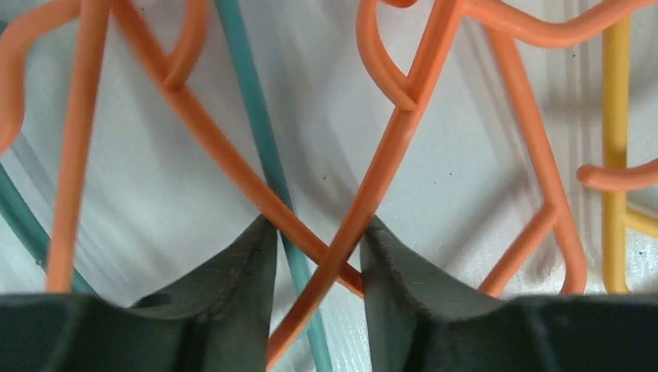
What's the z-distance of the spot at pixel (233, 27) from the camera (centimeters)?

13.2 centimeters.

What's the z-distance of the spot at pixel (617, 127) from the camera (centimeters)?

13.0 centimeters.

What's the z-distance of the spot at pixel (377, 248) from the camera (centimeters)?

10.9 centimeters.

